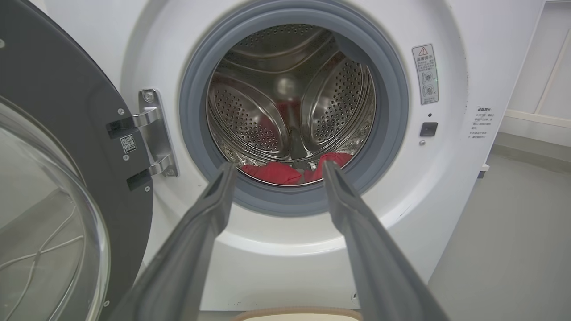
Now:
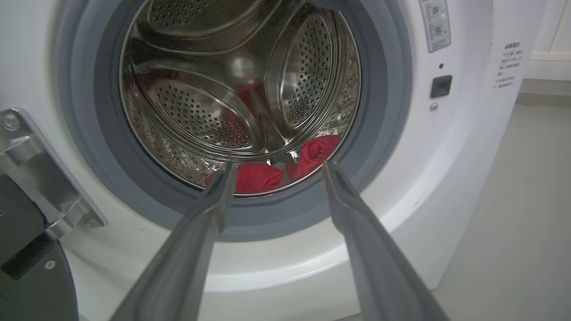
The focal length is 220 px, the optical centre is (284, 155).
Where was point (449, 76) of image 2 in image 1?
[436, 123]
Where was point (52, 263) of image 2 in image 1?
[148, 188]
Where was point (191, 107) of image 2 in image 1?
[238, 109]
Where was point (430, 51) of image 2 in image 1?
[422, 103]
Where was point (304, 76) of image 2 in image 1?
[334, 103]
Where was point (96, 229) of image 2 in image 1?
[170, 177]
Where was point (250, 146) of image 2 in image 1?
[278, 151]
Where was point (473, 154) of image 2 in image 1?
[450, 185]
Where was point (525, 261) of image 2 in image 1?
[504, 304]
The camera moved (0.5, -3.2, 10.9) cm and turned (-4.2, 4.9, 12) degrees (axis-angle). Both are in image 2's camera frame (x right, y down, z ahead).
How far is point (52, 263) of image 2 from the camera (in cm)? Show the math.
In image 1: (148, 188)
Lens distortion: too large to triangulate
Depth ≈ 19.1 cm
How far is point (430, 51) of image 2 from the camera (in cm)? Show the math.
In image 1: (422, 103)
Lens distortion: small
Corrected for the turn = (422, 103) rotated by (4.2, -4.9, -12) degrees = (385, 63)
Shift in x = 385 - 430 = -45 px
Pixels from centre = 385 - 284 = 101 px
Depth = (focal length * move right - pixels from centre * move ahead) / shift = (220 * 0.5 - 101 * 10.9) / (-45) = (110 - 1100.9) / (-45) = -990.9 / (-45) = 22.0 cm
